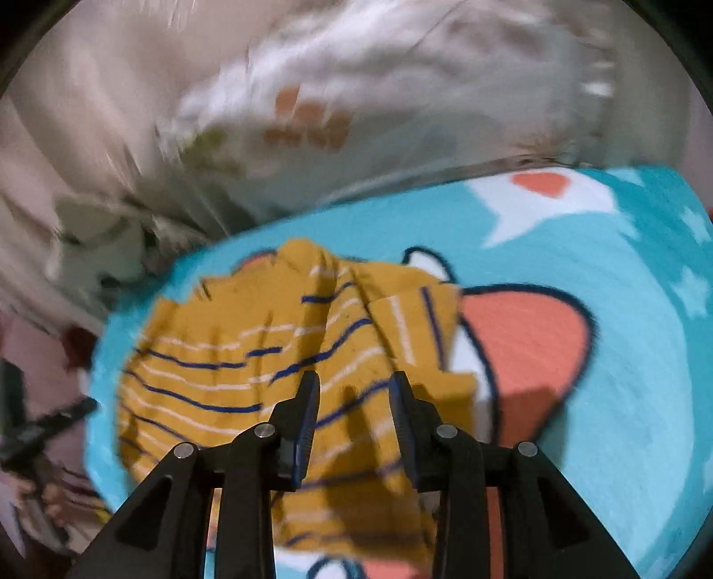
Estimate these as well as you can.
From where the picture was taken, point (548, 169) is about 187 millimetres away.
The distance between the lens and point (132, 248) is 337 millimetres.
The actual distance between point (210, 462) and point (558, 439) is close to 175 millimetres.
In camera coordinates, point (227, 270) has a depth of 321 millimetres.
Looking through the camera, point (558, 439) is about 113 millimetres away.
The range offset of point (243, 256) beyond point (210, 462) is 252 millimetres.
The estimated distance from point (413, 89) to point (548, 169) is 148 millimetres.
